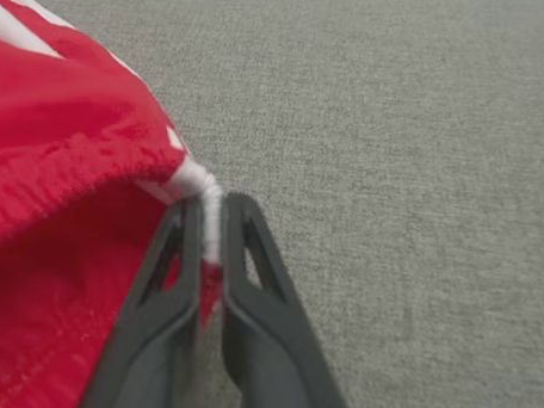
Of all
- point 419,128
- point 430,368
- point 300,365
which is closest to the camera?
point 300,365

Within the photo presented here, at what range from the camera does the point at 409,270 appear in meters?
0.143

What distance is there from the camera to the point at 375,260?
0.475 ft

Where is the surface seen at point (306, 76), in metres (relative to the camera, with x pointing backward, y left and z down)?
(-0.203, -0.011, -0.044)

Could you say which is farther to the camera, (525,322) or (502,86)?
(502,86)

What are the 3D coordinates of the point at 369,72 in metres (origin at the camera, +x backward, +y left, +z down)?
(-0.208, -0.033, -0.046)

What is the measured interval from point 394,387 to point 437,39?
0.498 feet

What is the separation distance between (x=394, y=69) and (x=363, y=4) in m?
0.065

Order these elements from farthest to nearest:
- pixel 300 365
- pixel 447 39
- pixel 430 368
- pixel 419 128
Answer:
1. pixel 447 39
2. pixel 419 128
3. pixel 430 368
4. pixel 300 365

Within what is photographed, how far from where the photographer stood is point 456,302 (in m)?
0.138

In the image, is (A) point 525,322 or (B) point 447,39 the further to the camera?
(B) point 447,39

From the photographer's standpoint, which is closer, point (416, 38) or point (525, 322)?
point (525, 322)

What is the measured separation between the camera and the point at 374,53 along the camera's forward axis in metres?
0.220

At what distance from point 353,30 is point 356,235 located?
0.115 meters

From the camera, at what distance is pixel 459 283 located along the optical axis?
0.466 feet

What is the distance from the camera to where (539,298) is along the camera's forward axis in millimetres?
140

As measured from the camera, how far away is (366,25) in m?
0.240

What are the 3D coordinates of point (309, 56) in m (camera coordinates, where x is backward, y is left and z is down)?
(-0.215, -0.013, -0.054)

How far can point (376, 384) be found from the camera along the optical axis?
0.401 ft

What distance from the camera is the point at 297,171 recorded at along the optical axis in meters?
0.166

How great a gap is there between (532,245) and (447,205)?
0.071ft

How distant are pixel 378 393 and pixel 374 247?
0.037 m
